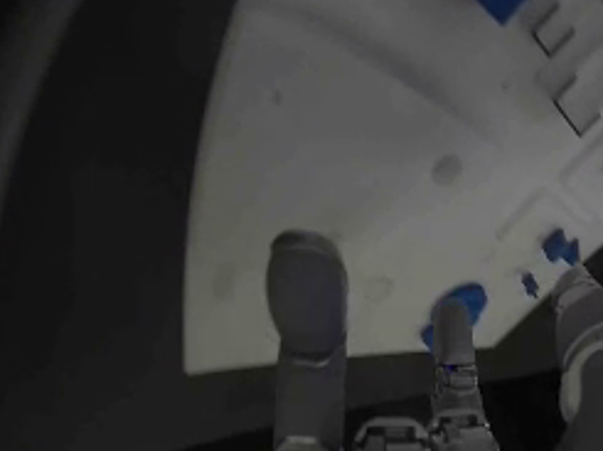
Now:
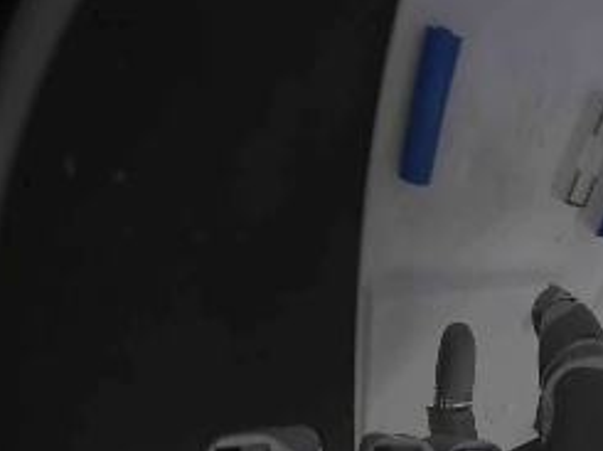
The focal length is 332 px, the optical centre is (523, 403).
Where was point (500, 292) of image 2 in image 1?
[418, 100]
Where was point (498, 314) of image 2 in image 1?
[407, 133]
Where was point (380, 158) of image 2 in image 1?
out of view
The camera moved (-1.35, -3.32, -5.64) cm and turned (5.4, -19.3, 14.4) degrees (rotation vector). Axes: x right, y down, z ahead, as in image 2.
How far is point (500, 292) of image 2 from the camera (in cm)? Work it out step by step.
Match in image 1: (418, 100)
Lens distortion: too large to triangulate
Estimated depth ≈ 20.3 cm
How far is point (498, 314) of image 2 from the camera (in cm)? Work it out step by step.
Match in image 1: (407, 133)
Lens distortion: too large to triangulate
Estimated depth ≈ 21.6 cm
